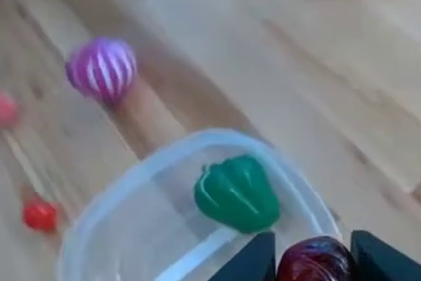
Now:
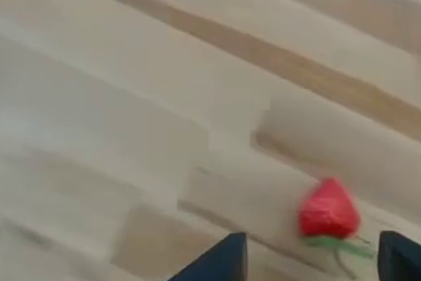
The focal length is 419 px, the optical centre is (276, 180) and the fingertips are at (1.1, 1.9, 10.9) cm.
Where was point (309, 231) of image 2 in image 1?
out of view
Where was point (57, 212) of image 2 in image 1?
[386, 145]
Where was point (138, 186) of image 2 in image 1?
out of view
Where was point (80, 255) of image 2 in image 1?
[391, 183]
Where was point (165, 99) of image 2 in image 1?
out of view
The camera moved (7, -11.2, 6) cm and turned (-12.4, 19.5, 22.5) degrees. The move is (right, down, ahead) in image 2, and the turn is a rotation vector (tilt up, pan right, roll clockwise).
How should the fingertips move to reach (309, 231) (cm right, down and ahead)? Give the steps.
Match in image 1: out of view, so can't triangulate
Depth by eye ≈ 22.4 cm
Right of the camera = (x − centre x) × depth / focal length = (309 − 276) × 22.4 / 419 = 1.8 cm
Down from the camera = (y − centre y) × depth / focal length = (231 − 180) × 22.4 / 419 = 2.7 cm
Offset = (right, down, depth) − fingertips = (1.8, 2.7, 22.4) − (1.1, 1.9, 10.9) = (0.7, 0.8, 11.5) cm
Between the fingers? no
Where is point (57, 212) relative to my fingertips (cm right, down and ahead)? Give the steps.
Match in image 1: (386, 145)
Lens distortion: small
With the camera's turn undone = (386, 145) rotated by (12.4, -19.5, -22.5) degrees = (205, 41)
Parallax in y = 41 − 212 = -171 px
Pixels from centre = 41 − 180 = -139 px
Depth = (focal length × move down − pixels from centre × move ahead) / parallax = (419 × (-11.2) − (-139) × 6) / (-171) = (-4692.8 − (-834)) / (-171) = -3858.8 / (-171) = 22.6 cm
Right of the camera = (x − centre x) × depth / focal length = (57 − 276) × 22.6 / 419 = -11.8 cm
Down from the camera = (y − centre y) × depth / focal length = (212 − 180) × 22.6 / 419 = 1.7 cm
Offset = (right, down, depth) − fingertips = (-11.8, 1.7, 22.6) − (1.1, 1.9, 10.9) = (-12.9, -0.2, 11.7) cm
Between the fingers? no
